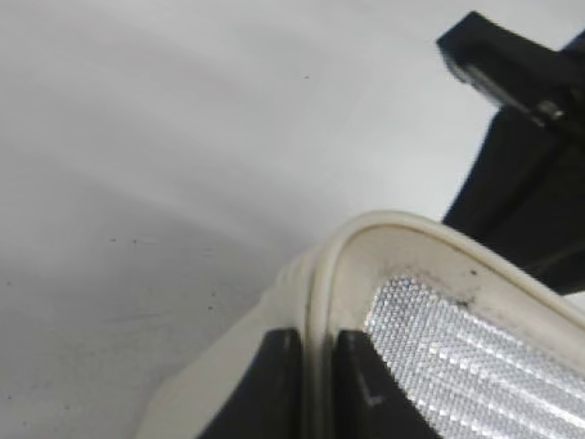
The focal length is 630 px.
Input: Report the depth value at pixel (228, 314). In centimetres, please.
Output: Depth: 29.4 cm.
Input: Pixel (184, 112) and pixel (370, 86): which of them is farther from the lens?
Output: Pixel (370, 86) is the farther one.
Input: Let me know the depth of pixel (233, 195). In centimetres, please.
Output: I'd estimate 31.7 cm.
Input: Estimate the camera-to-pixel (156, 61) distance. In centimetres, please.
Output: Roughly 32.8 cm from the viewpoint.
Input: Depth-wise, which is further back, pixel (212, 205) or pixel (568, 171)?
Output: Looks like pixel (212, 205).
